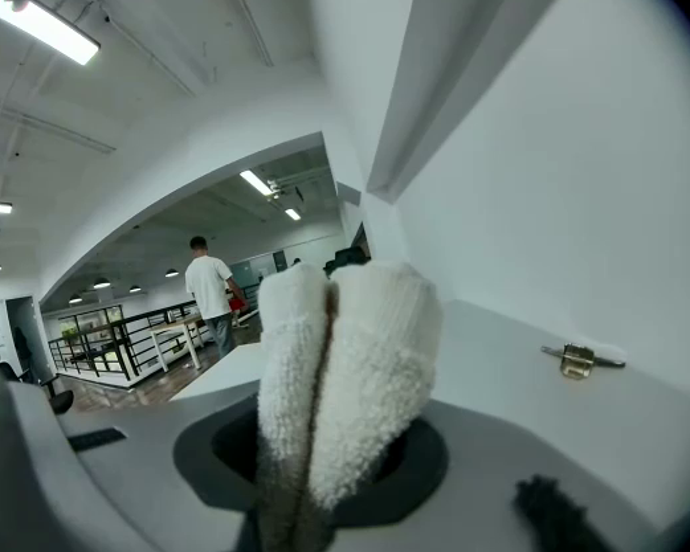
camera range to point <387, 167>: 3.6 feet
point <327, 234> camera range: 17.3 feet
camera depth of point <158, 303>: 13.2 feet
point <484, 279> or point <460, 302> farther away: Point <460, 302>
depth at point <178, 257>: 13.5 feet
